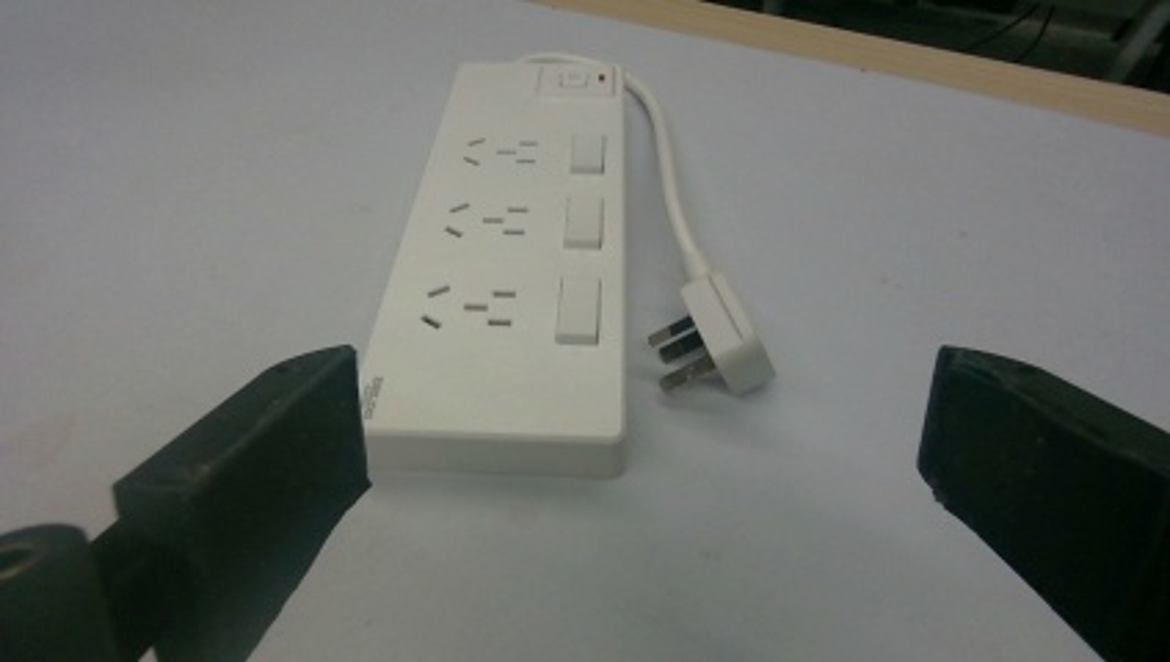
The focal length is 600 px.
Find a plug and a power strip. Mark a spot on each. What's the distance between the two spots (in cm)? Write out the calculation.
Plug: pixel (713, 332), depth ≈ 19.3 cm
Power strip: pixel (492, 365), depth ≈ 19.4 cm
Offset across the image ≈ 7.2 cm
Depth offset = 19.4 − 19.3 = 0.1 cm
Total distance = √(offset across the image² + depth offset²) = √(7.2² + 0.1²) = 7.2 cm
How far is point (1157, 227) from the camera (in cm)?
26.7
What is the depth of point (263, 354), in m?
0.227
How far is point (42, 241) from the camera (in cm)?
26.5
